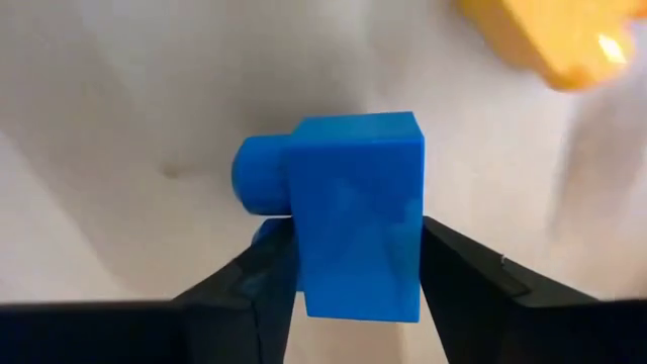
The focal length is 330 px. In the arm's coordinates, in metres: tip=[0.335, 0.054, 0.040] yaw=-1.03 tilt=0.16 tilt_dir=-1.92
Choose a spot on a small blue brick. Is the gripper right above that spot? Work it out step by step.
Small blue brick: at (355, 212)
Spot straight below the gripper: (354, 238)
Error right in the image ≈ -0.002 m
Error up in the image ≈ 0.018 m
Image right, in the arm's axes = (cos(yaw), sin(yaw)) = (cos(-1.03), sin(-1.03)) = (0.515, -0.857)
Image up, in the arm's axes = (-sin(yaw), cos(yaw)) = (0.857, 0.515)
Move = error right * image right + error up * image up = -0.002 * (0.515, -0.857) + 0.018 * (0.857, 0.515) = (0.014, 0.011) m
Goal = tip + move = (0.335, 0.054) + (0.014, 0.011) = (0.349, 0.065) m
Length of the move = sqrt(0.014^2 + 0.011^2) = 0.018 m
Lined up (within 0.02 m)? 0.018 < 0.02, so yes
